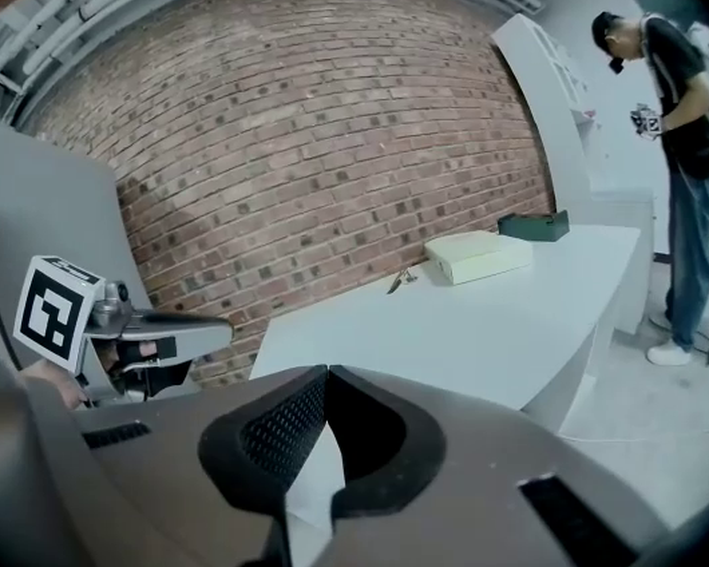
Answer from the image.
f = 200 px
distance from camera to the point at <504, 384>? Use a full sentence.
The distance from the camera to the point at <504, 384> is 22.0 cm.
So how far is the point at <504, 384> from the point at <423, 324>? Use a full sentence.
The point at <423, 324> lies at a distance from the point at <504, 384> of about 20.4 cm.
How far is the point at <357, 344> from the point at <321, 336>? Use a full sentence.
Between the point at <357, 344> and the point at <321, 336>, the distance is 11.5 cm.
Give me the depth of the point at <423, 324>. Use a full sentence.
The distance from the camera to the point at <423, 324> is 41.2 cm.
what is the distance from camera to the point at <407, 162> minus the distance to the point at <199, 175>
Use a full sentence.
Taking the point at <199, 175> as the reference, the point at <407, 162> is farther away by 18.6 cm.
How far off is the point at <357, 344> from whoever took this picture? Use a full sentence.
The point at <357, 344> lies at roughly 41.8 cm from the camera.
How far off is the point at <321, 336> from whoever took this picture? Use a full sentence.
The point at <321, 336> appears at a camera distance of 49.1 cm.
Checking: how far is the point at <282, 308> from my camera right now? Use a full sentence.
The range from the camera to the point at <282, 308> is 70.0 cm.
